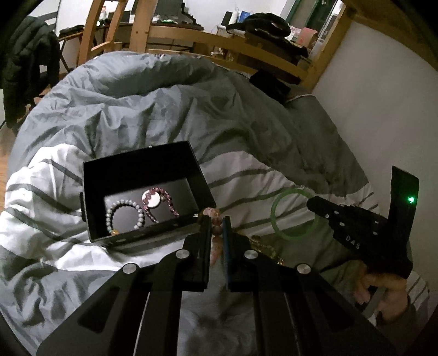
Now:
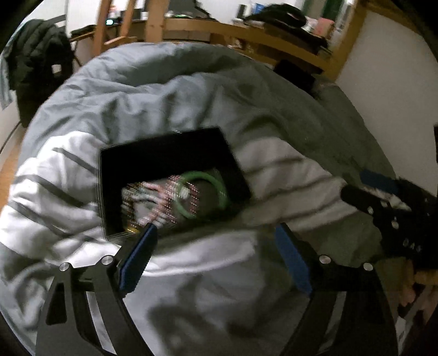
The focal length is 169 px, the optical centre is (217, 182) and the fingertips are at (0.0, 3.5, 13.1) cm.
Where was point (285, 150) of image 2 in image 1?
[249, 163]
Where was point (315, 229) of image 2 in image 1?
[277, 233]
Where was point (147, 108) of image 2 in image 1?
[126, 122]
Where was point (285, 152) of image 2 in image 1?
[249, 164]
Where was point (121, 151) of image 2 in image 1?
[102, 162]
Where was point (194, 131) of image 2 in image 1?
[166, 144]
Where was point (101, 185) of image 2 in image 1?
[84, 193]
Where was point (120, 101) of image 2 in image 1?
[103, 115]
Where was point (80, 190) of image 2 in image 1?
[68, 198]
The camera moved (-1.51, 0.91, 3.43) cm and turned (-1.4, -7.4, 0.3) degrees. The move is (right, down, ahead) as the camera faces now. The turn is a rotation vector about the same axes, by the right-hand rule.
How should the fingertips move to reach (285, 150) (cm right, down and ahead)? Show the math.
Same point in image 1: (249, 163)
Lens distortion: too large to triangulate
Estimated depth ≈ 25.8 cm
Right of the camera ≈ 11.2 cm
Down from the camera ≈ -5.2 cm
Offset = (right, down, depth) - fingertips = (11.2, -5.2, 25.8) - (0.0, 3.5, 13.1) = (11.2, -8.7, 12.7) cm
Is that point where the fingertips would close? no
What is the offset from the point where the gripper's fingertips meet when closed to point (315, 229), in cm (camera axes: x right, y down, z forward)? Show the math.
Same point in image 1: (277, 233)
Lens distortion: too large to triangulate
Estimated depth ≈ 24.2 cm
Right of the camera ≈ 16.5 cm
Down from the camera ≈ 8.0 cm
Offset = (right, down, depth) - fingertips = (16.5, 8.0, 24.2) - (0.0, 3.5, 13.1) = (16.5, 4.5, 11.1) cm
Is that point where the fingertips would close? no
